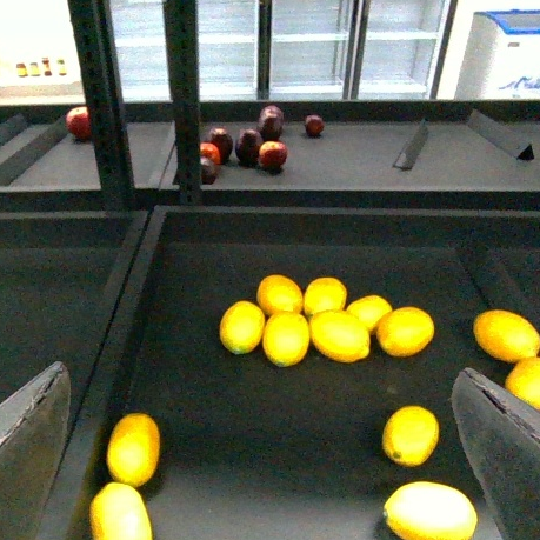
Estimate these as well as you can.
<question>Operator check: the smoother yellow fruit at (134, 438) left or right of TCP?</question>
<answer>left</answer>
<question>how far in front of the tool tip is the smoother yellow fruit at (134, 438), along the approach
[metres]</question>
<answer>~0.277 metres</answer>
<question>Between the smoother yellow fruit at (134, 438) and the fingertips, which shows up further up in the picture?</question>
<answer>the fingertips</answer>
